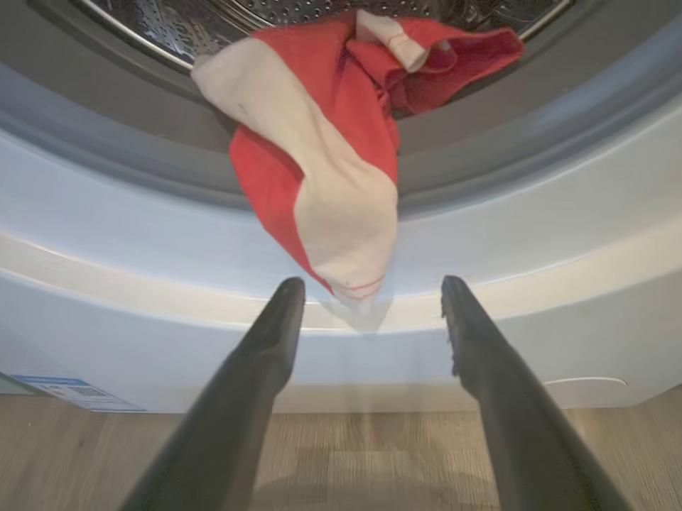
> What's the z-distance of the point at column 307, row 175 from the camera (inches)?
Maybe 4.9 in.
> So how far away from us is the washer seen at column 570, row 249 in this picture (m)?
It's roughly 0.165 m from the lens.
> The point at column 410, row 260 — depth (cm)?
That's 18.9 cm.
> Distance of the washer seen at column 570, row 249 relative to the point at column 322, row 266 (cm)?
Around 12.6 cm.
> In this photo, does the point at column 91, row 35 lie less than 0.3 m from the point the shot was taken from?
Yes
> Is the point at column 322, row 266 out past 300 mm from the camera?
No
